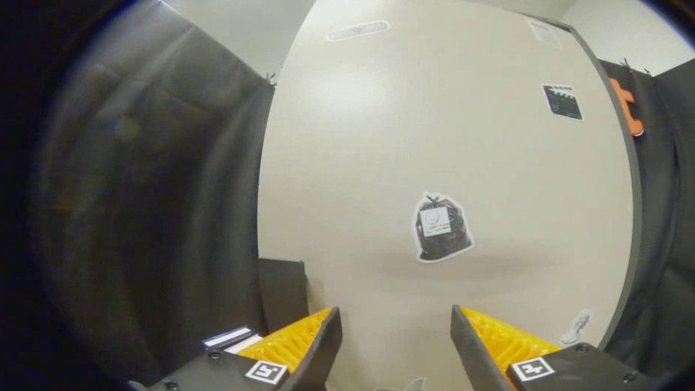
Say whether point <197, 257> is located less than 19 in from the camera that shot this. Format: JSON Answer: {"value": false}
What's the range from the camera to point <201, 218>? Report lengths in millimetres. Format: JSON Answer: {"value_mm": 659}
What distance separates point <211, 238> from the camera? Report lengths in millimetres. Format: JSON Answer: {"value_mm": 685}
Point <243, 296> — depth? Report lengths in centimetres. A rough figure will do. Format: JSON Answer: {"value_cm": 74}
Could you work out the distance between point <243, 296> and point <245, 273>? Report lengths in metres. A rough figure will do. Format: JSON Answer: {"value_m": 0.10}
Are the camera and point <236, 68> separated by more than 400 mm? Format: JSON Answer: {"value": true}
